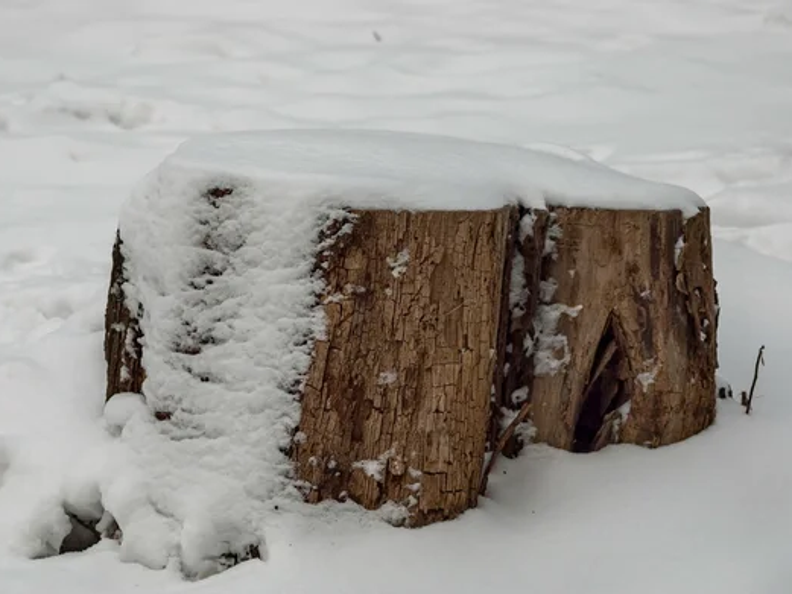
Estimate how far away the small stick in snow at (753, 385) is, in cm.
262.0
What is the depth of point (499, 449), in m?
2.45
